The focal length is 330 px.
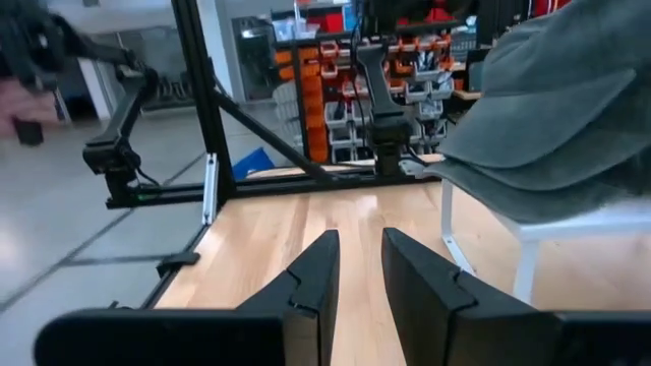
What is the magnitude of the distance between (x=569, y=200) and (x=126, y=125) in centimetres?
78.2

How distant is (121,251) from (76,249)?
36.6 centimetres

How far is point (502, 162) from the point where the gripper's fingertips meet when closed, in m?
0.227

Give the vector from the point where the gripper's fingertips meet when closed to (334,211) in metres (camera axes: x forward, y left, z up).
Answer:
(0.520, -0.004, -0.033)

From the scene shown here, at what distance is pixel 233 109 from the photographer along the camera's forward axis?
25.71 inches

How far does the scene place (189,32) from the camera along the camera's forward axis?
59.6 cm

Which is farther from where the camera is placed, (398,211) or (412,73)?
(412,73)

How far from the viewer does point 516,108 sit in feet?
0.950

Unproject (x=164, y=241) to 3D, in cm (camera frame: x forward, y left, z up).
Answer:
(224.5, 111.7, -38.7)

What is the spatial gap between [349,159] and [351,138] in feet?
0.541

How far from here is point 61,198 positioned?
3.154m

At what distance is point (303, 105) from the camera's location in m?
2.723

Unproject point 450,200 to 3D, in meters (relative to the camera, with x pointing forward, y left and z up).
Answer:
(0.490, -0.184, -0.023)

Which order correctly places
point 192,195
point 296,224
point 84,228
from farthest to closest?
point 84,228
point 192,195
point 296,224

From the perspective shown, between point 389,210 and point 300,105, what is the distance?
224.0cm

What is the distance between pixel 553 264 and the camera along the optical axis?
0.424 meters

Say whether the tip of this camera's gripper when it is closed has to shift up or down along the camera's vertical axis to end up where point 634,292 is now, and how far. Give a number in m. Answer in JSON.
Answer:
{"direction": "down", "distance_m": 0.102}

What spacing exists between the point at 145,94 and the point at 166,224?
6.563 feet

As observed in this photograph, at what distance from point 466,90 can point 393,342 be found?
220.7 cm

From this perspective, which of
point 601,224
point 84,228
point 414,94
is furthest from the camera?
point 84,228

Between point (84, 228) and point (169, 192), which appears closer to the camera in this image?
point (169, 192)

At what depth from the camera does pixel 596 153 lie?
0.268 m

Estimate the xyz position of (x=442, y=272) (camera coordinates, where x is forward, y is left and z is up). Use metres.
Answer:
(0.072, -0.025, -0.019)

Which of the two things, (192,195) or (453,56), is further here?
(453,56)

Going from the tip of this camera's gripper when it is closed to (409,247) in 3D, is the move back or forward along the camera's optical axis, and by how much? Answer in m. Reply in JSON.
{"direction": "back", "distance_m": 0.022}

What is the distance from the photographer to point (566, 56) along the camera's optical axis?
10.44 inches

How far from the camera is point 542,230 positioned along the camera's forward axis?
26.4 cm
